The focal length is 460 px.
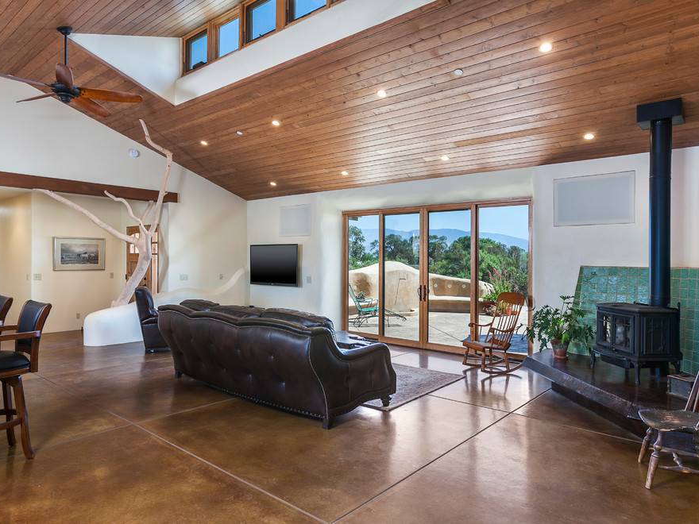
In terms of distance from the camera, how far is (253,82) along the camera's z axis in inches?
217

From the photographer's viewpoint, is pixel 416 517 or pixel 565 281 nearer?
pixel 416 517

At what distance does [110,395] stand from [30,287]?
16.7 ft

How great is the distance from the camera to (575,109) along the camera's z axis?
4703 mm

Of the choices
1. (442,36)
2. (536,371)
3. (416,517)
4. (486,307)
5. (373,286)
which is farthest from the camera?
(373,286)

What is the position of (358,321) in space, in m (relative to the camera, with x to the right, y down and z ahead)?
(0.17, 1.09, 8.52)

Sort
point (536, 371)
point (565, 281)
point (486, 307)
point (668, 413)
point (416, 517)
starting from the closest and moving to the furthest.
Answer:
1. point (416, 517)
2. point (668, 413)
3. point (536, 371)
4. point (565, 281)
5. point (486, 307)

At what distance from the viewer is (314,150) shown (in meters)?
6.84

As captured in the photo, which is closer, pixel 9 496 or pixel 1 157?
pixel 9 496

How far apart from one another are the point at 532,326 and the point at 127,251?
779 cm

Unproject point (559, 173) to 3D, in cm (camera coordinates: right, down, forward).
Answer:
(269, -113, 594)

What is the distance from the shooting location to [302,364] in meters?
3.55

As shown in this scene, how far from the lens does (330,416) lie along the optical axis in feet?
12.2

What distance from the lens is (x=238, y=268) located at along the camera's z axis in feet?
31.9

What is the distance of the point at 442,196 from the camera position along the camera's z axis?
721 cm

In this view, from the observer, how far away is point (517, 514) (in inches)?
98.2

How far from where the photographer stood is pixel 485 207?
696 centimetres

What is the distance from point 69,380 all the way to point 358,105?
14.9 ft

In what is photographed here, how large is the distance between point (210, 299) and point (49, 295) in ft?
9.42

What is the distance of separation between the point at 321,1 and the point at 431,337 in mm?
4981

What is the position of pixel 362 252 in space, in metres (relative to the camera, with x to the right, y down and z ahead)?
(0.24, -0.18, 8.49)

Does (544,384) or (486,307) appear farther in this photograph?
(486,307)

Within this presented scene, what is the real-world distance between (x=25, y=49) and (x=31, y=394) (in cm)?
418
